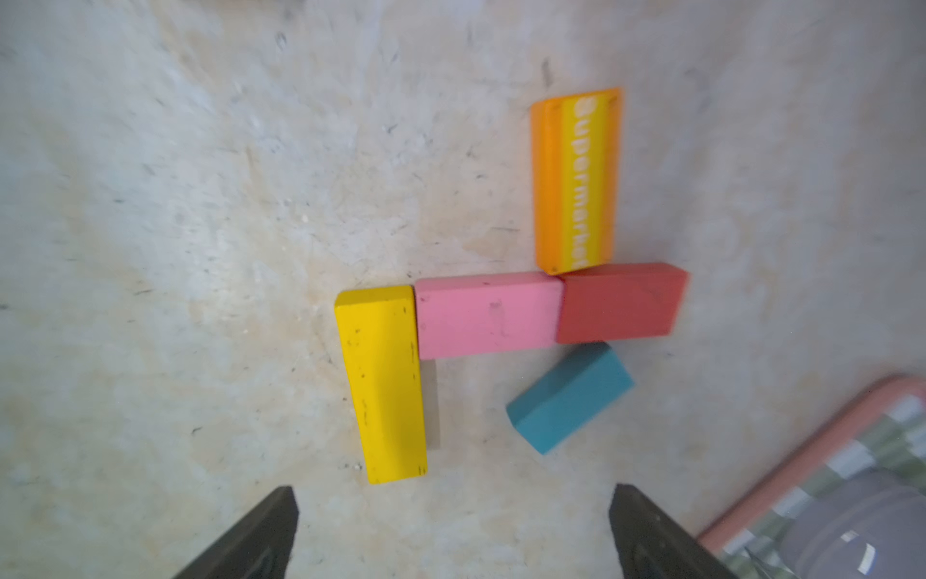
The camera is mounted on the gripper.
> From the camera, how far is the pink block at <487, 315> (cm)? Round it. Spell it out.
Thirteen centimetres
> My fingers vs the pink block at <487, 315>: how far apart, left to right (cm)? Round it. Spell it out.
Right by one centimetre
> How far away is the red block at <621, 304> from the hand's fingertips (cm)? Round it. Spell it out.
Ten centimetres
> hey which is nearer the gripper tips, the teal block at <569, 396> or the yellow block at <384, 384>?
The yellow block
